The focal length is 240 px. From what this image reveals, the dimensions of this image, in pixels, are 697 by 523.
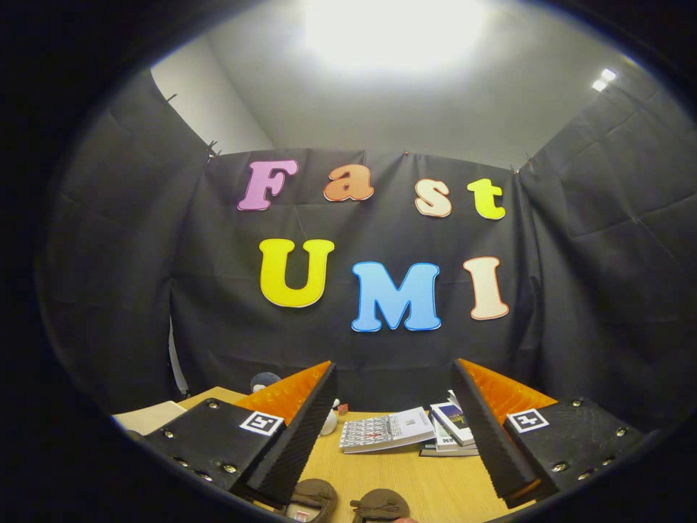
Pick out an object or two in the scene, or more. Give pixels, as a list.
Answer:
- pale wooden table (425, 476)

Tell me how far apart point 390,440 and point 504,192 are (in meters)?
1.350

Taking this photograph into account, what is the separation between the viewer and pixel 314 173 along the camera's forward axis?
1142 mm

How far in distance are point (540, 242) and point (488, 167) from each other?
24.09 inches

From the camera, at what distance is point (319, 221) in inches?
41.66

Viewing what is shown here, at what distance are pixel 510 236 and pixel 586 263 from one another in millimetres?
443

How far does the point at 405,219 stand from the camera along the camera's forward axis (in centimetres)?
102.8

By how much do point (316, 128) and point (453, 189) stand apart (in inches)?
83.98

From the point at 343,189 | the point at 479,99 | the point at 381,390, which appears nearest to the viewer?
the point at 381,390

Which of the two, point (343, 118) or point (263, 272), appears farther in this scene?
point (343, 118)

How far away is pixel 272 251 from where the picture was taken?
1017mm

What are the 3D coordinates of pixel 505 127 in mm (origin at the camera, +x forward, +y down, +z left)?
(1688, -1652, -1514)

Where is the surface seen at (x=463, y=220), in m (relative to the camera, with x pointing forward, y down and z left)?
(1.012, -0.229, -0.532)

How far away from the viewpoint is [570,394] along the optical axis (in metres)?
0.423

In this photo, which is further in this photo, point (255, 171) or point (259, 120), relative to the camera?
point (259, 120)

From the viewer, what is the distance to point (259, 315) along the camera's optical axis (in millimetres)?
940

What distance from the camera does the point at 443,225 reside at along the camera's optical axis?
1.009 meters

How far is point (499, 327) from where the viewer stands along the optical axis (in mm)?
839
